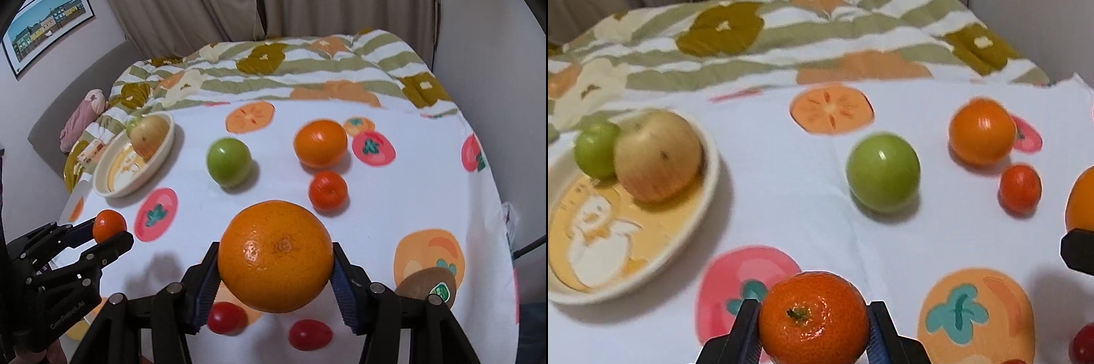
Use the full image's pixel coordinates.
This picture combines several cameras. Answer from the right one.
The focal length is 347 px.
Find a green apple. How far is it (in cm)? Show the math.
Pixel: (882, 172)
Opposite edges: (874, 134), (894, 216)
Span in the image = sqrt((894 - 874)^2 + (216 - 134)^2) = 84 px
True span ≈ 5.9 cm
Depth = focal length * true span / span in the image = 347 * 5.9 / 84 = 24.4 cm
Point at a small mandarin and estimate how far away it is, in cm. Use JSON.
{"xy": [814, 324], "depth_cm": 10.0}
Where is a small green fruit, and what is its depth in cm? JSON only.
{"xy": [596, 146], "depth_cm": 25.1}
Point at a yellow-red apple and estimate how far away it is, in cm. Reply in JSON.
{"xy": [658, 156], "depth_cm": 22.5}
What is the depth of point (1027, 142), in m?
0.299
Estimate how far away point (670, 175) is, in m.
0.236
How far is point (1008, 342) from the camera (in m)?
0.191
